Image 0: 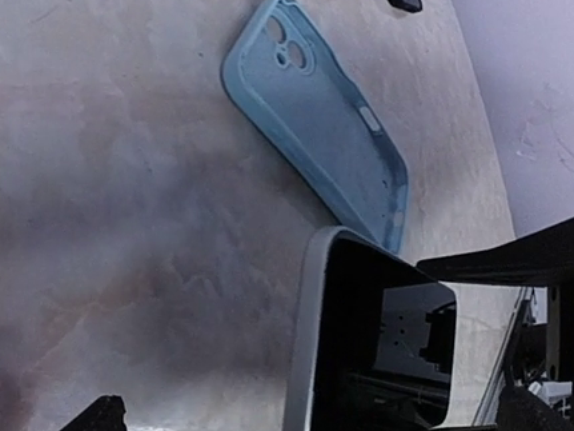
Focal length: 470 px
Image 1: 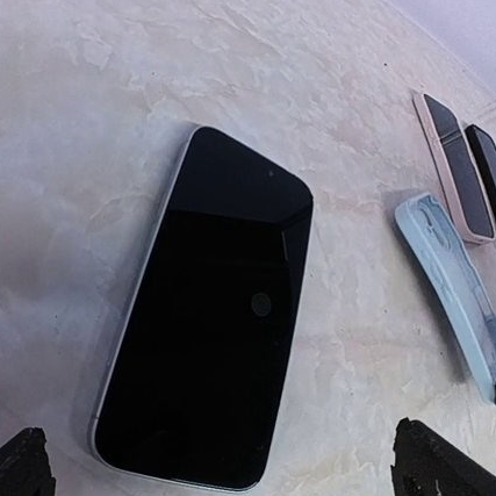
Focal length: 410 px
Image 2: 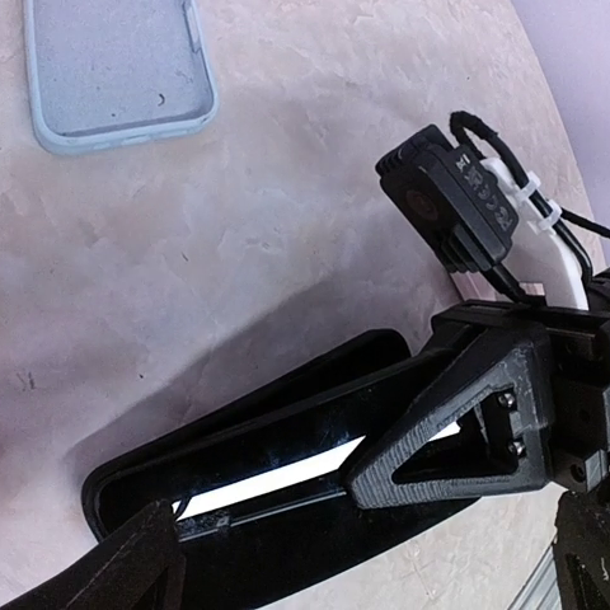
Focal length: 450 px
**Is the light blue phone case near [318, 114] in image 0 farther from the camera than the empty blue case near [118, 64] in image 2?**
Yes.

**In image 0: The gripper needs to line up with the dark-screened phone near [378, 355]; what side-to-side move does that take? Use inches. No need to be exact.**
Right: 1 in.

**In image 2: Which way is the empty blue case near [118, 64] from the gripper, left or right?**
Left.

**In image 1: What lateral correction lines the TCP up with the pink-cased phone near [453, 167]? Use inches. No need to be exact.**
Right: 8 in.

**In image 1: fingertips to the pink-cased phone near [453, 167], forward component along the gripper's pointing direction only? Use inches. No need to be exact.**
10 in.

